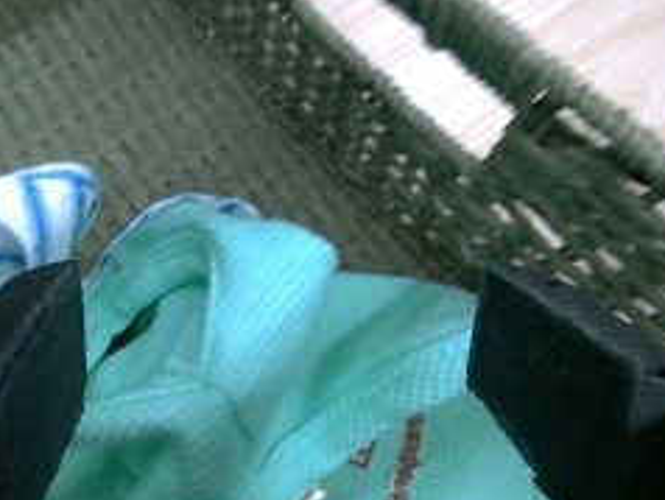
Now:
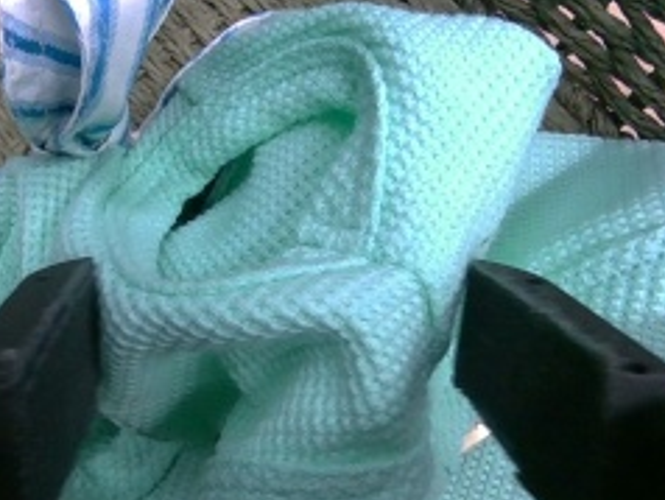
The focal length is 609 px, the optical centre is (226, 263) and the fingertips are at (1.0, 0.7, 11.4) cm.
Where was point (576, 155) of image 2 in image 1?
[394, 293]
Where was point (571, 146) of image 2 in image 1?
[392, 287]
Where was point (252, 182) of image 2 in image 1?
[154, 326]
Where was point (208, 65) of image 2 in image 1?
[128, 241]
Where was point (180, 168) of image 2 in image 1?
[110, 313]
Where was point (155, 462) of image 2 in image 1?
out of view
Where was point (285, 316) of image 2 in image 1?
[139, 423]
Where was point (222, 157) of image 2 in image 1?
[137, 307]
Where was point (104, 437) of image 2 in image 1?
out of view
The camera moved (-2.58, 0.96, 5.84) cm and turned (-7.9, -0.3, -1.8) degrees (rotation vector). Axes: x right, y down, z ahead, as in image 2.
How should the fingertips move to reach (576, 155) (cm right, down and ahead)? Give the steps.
In image 1: (394, 293)
Lens distortion: small
Corrected for the turn = (394, 293) rotated by (7.9, 0.3, 1.8) degrees = (398, 214)
Shift in x = 398 - 576 = -178 px
Pixels from centre = 398 - 226 = 172 px
Depth = (focal length * move right - pixels from centre * move ahead) / shift = (609 * (-2.58) - 172 * 5.84) / (-178) = (-1571.22 - 1004.48) / (-178) = -2575.7 / (-178) = 14.5 cm
Right of the camera = (x - centre x) * depth / focal length = (576 - 226) * 14.5 / 609 = 8.3 cm
Down from the camera = (y - centre y) * depth / focal length = (155 - 263) * 14.5 / 609 = -2.6 cm
From the fingertips = (right, down, depth) - fingertips = (8.3, -2.6, 14.5) - (1.0, 0.7, 11.4) = (7.3, -3.3, 3.1) cm
Is that point where the fingertips would close? no
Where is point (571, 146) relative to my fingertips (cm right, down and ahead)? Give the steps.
In image 1: (392, 287)
Lens distortion: small
Corrected for the turn = (392, 287) rotated by (7.9, 0.3, 1.8) degrees = (397, 208)
Shift in x = 397 - 571 = -174 px
Pixels from centre = 397 - 226 = 171 px
Depth = (focal length * move right - pixels from centre * move ahead) / shift = (609 * (-2.58) - 171 * 5.84) / (-174) = (-1571.22 - 998.64) / (-174) = -2569.86 / (-174) = 14.8 cm
Right of the camera = (x - centre x) * depth / focal length = (571 - 226) * 14.8 / 609 = 8.4 cm
Down from the camera = (y - centre y) * depth / focal length = (146 - 263) * 14.8 / 609 = -2.8 cm
From the fingertips = (right, down, depth) - fingertips = (8.4, -2.8, 14.8) - (1.0, 0.7, 11.4) = (7.4, -3.5, 3.4) cm
Is that point where the fingertips would close? no
